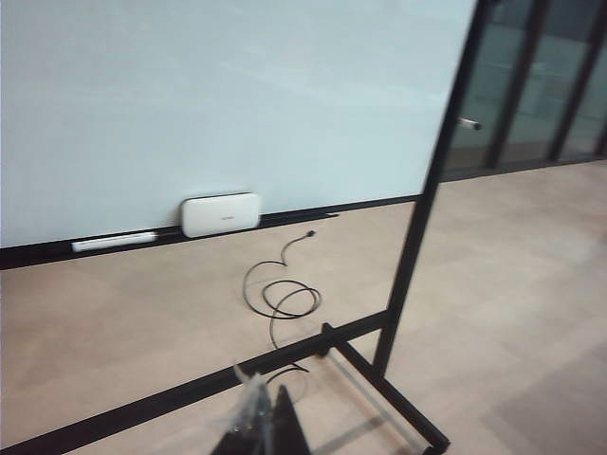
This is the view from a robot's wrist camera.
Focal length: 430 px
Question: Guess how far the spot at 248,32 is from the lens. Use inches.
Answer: approximately 24.2 inches

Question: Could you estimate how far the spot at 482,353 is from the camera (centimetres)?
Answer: approximately 157.0 centimetres

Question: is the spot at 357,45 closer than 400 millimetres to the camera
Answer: no

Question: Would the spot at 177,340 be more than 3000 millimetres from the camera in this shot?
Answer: no

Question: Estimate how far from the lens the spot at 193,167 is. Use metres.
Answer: approximately 0.653 metres

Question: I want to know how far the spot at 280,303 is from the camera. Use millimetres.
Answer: approximately 1701 millimetres

